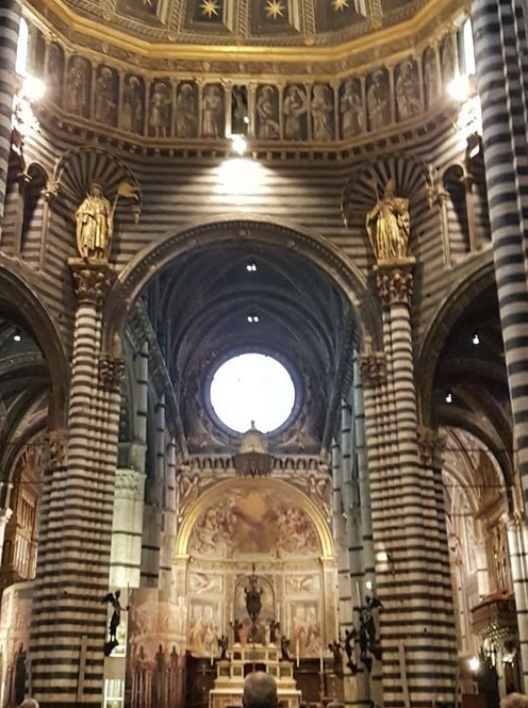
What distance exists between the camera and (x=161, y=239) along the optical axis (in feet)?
88.5

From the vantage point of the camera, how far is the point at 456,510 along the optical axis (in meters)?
47.9

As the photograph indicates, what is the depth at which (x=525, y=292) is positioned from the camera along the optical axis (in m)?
13.1

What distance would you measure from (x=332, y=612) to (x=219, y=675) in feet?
22.5

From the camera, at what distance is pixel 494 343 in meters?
28.4

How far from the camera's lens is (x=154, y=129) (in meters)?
28.0

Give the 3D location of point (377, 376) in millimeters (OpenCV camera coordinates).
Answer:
(3119, 604, 25693)

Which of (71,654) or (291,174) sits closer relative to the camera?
(71,654)

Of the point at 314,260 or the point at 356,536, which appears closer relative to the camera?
the point at 314,260

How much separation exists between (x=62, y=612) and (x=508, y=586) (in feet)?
69.9

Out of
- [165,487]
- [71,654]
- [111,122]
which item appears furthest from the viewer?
[165,487]

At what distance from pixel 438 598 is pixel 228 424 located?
20836 millimetres

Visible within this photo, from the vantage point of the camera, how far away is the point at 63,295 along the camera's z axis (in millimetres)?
25824

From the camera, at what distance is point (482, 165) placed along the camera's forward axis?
24.6 meters

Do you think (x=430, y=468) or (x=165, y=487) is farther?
(x=165, y=487)

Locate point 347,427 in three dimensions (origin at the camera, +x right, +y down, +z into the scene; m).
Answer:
(3.22, 2.81, 36.04)

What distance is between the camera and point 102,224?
26182 millimetres

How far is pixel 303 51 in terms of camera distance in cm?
2863

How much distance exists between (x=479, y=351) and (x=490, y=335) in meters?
0.88

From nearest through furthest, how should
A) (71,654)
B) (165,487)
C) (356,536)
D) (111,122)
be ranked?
(71,654)
(111,122)
(356,536)
(165,487)

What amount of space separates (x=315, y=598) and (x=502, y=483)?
10.7 m

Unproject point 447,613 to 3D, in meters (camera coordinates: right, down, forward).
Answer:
(4.54, 6.42, 23.43)

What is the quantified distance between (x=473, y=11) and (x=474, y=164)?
9.91m
